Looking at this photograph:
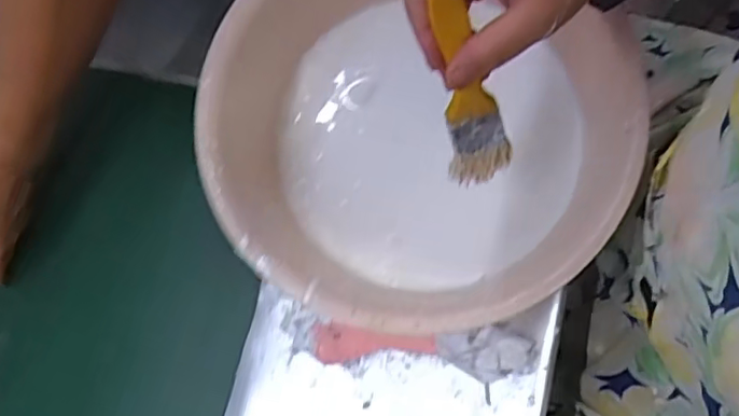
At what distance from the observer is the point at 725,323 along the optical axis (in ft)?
1.012

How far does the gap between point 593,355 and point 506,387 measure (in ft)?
0.372

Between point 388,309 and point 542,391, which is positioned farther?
point 542,391

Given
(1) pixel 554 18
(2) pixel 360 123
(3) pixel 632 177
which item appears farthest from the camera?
(2) pixel 360 123

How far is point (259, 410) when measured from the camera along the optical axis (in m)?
0.562

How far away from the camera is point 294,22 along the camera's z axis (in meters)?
0.544

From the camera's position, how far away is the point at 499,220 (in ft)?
1.948

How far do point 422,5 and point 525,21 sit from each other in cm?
5.5

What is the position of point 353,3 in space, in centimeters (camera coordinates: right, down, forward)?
(-1.2, -17.0, 54.6)

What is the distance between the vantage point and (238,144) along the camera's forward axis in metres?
0.544

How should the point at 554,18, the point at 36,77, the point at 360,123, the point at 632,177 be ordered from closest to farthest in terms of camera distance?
the point at 554,18 < the point at 632,177 < the point at 36,77 < the point at 360,123

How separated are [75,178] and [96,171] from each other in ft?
0.071

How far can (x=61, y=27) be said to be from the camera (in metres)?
0.490

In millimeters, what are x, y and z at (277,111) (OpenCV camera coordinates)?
(-78, -85, 587)

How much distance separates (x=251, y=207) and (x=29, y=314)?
0.925 feet

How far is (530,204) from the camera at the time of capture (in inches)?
22.93

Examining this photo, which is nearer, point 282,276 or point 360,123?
point 282,276

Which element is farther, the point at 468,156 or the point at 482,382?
the point at 482,382

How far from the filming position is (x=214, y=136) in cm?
48.8

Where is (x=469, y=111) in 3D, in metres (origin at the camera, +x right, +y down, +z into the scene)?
(0.062, -0.060, 0.402)

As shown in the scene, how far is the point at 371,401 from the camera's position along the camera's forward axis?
0.549 meters

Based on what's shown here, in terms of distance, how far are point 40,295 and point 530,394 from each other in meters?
0.443

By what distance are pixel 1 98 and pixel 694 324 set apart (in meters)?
0.484
